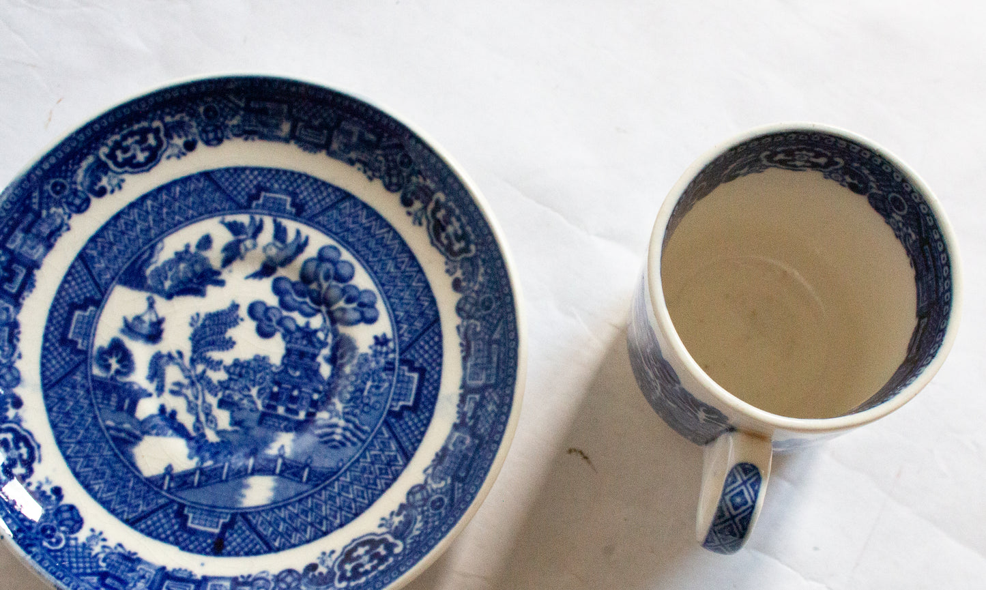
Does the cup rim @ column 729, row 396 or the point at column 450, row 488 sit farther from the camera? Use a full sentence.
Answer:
Between the cup rim @ column 729, row 396 and the point at column 450, row 488, the more distant from the lens is the point at column 450, row 488.
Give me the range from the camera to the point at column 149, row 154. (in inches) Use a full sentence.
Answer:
The photo places the point at column 149, row 154 at a depth of 9.8 in.
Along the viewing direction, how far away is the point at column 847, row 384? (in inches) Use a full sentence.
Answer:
Relative to the camera, the point at column 847, row 384 sits at a depth of 9.3 in.
